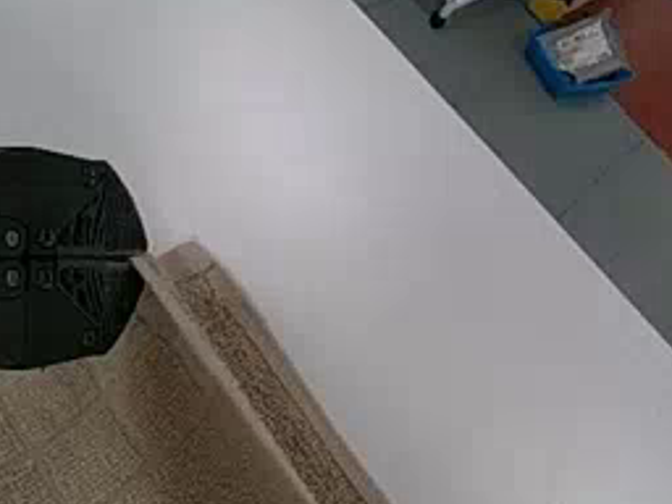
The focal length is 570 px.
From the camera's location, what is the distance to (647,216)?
163.6 centimetres

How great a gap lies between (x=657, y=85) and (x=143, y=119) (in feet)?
7.060

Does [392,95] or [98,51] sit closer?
[98,51]

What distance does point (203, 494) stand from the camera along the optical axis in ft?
0.670

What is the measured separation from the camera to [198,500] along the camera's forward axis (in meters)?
0.203

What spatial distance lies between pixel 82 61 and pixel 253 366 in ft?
0.553

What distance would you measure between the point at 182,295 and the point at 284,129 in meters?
0.106

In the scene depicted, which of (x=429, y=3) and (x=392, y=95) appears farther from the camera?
(x=429, y=3)

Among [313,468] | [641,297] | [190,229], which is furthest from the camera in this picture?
[641,297]

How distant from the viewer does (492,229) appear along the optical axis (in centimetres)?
31.1

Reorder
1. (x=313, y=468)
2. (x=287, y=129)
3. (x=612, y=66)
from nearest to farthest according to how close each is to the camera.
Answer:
(x=313, y=468), (x=287, y=129), (x=612, y=66)

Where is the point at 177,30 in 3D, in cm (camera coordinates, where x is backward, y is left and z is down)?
(-30.0, 8.4, -11.7)

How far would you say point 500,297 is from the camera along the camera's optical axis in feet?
0.960

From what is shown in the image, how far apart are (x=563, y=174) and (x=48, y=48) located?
1533 millimetres

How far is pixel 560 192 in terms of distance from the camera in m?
1.553

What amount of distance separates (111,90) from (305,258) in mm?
123

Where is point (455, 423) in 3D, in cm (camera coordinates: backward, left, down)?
(-25.4, -5.3, 7.7)

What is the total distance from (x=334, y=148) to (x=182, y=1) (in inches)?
4.62

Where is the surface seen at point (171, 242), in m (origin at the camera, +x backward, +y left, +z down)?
(-0.247, 0.071, -0.004)

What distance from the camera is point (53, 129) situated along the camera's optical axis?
252 millimetres

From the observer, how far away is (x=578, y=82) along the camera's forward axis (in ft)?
5.547

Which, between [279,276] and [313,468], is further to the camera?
[279,276]

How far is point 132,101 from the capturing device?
0.892 feet
